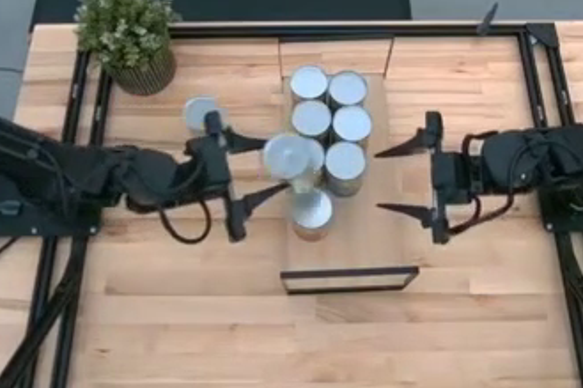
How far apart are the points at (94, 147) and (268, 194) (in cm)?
23.9
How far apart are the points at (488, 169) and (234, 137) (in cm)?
34.6
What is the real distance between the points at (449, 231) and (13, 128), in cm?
57.5
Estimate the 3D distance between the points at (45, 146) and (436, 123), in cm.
51.7
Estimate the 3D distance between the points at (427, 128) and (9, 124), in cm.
54.3
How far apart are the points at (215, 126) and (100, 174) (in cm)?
16.2
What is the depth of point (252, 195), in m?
0.770
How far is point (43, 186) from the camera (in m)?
0.886
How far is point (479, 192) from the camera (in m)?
0.761
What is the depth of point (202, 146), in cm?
71.7
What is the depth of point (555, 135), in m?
0.744
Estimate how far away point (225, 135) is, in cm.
79.4
